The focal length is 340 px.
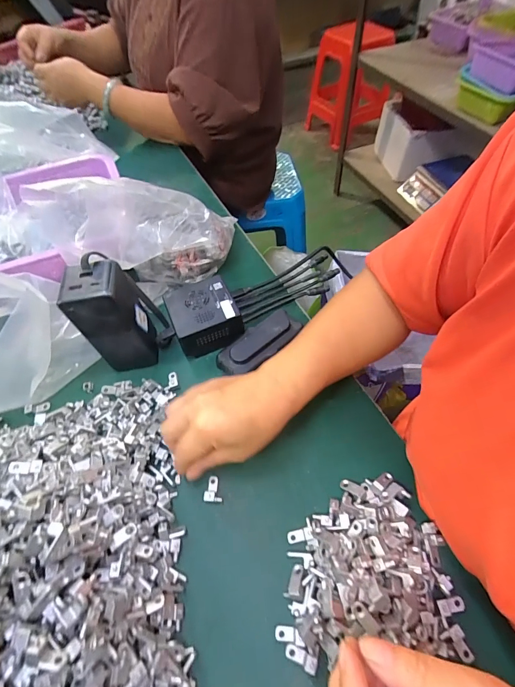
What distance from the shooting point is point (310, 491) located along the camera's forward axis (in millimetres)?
320

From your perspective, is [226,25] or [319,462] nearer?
[319,462]

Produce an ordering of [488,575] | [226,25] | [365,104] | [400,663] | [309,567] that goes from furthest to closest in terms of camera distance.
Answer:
[365,104] > [226,25] > [309,567] > [488,575] > [400,663]

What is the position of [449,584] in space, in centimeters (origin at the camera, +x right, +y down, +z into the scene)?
(15.3, 19.2, 26.8)

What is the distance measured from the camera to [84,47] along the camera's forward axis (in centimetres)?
78.7

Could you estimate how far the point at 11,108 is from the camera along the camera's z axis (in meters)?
0.482

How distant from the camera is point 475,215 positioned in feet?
0.671

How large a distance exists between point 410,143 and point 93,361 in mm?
1231

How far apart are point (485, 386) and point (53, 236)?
1.809 ft

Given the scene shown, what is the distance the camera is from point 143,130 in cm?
71.1

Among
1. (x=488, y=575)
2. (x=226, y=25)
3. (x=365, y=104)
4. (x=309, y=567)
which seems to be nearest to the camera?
(x=488, y=575)

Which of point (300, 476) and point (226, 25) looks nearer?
point (300, 476)

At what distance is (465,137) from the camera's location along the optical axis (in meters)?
1.080

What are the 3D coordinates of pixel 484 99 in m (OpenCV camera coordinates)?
(0.529, -0.569, 0.784)

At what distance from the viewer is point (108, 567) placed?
0.264 metres

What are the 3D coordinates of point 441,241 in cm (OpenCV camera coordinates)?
(12.8, -7.0, 23.3)

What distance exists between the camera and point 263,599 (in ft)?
0.911

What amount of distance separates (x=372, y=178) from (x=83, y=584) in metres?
1.402

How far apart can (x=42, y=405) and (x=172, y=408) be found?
0.187 metres

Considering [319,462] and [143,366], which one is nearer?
[319,462]

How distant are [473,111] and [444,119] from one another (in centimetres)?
25.2

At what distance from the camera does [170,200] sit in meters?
0.405

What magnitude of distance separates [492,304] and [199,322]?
0.275 m
